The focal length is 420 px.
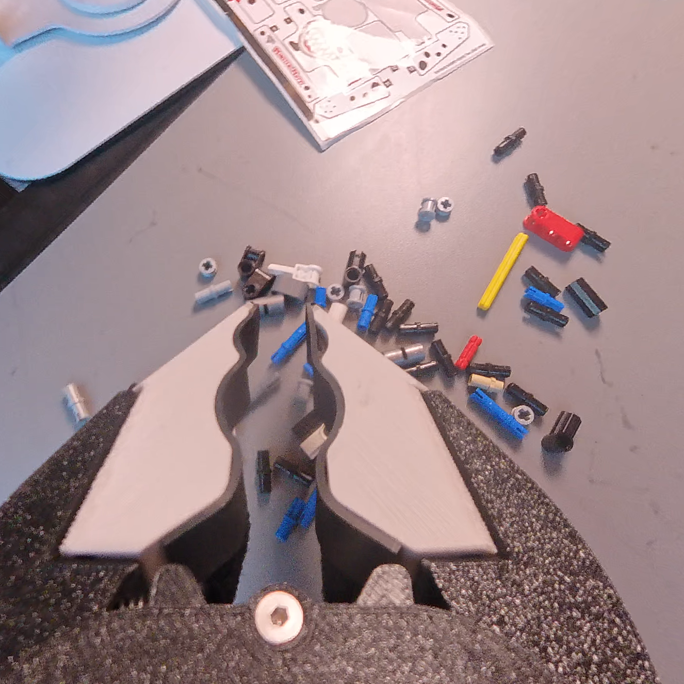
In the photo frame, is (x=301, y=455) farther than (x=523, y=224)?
No

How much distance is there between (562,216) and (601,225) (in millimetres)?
17

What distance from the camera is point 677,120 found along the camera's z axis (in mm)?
220

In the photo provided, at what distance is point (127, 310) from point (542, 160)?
0.663 ft

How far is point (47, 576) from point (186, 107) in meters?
0.219

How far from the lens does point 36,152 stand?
0.620 feet

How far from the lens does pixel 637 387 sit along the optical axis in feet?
0.593

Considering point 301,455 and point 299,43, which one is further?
point 299,43

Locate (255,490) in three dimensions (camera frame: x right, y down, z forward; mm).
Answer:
(-35, 59, 157)

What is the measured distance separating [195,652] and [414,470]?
46mm

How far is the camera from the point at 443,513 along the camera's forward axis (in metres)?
0.071

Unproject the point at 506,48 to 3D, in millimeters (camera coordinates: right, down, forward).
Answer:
(80, -147, 228)

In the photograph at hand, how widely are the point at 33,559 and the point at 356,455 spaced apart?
0.055 m

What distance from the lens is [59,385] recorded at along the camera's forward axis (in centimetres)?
16.1

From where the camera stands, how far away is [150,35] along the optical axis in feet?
0.700

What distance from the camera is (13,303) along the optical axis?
0.557ft

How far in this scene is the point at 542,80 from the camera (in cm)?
22.3

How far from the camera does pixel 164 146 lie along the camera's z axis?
19.9cm

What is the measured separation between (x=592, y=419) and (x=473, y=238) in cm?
8.8

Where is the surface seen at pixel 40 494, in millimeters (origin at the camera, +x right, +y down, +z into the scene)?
(-52, 27, 65)
